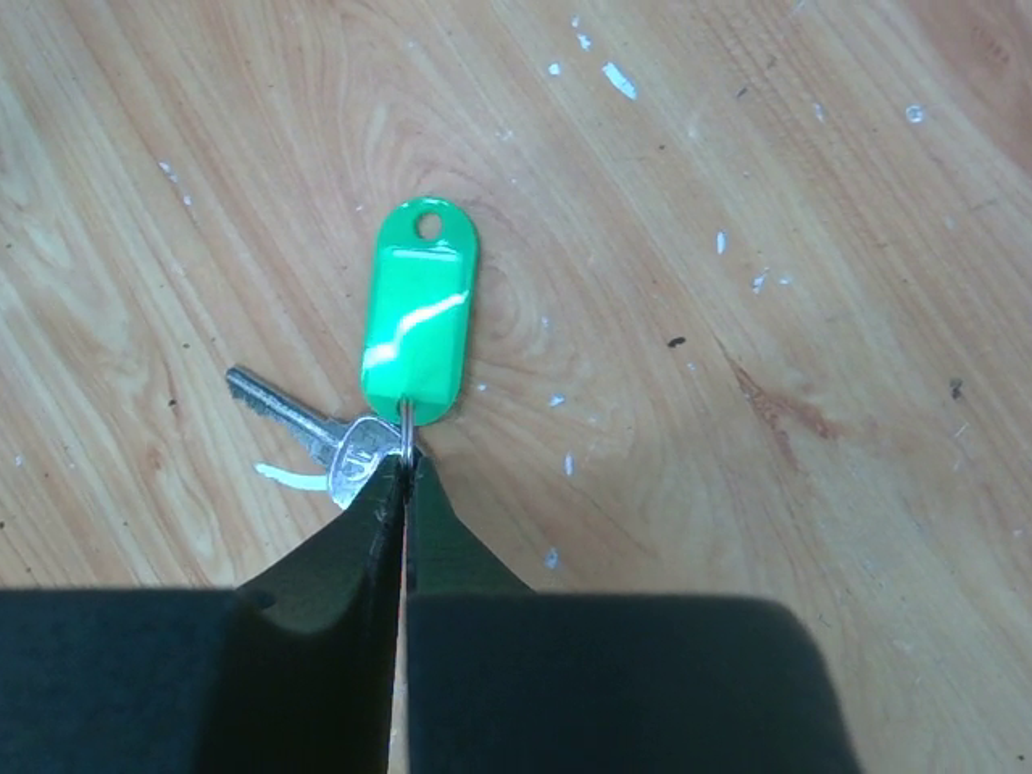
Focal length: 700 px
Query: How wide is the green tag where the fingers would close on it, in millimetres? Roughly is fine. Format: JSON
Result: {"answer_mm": 21}
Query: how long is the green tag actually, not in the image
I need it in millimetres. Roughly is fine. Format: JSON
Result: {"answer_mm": 43}
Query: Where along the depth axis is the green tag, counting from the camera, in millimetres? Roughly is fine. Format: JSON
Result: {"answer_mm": 146}
